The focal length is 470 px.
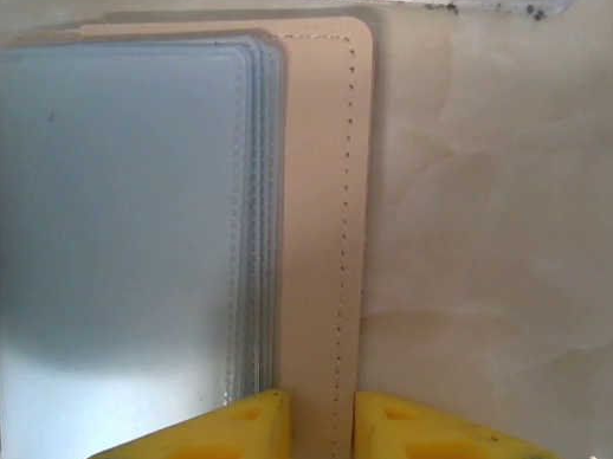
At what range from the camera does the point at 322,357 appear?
8.8cm

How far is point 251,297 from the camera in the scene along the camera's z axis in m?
0.086

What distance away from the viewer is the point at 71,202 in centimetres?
9.2

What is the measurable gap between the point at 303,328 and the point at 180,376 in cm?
2.6

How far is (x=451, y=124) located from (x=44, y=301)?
3.40 inches

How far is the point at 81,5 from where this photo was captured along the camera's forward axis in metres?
0.100

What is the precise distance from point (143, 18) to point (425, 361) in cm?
8.9

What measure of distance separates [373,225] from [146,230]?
1.68 inches

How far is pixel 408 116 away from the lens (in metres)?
0.083

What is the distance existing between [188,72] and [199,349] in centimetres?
5.1

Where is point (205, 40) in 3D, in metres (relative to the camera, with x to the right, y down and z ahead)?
(-0.018, -0.033, 0.083)

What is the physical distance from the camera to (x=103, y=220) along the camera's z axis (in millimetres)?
90

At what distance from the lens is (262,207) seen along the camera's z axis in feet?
0.278

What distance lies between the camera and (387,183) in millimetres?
86

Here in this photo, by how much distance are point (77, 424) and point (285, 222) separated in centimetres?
6.1

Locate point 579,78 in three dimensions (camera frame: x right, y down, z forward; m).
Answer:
(0.045, -0.025, 0.075)

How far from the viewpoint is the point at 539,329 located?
0.263 ft

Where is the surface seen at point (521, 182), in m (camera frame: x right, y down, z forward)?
(0.037, -0.008, 0.079)
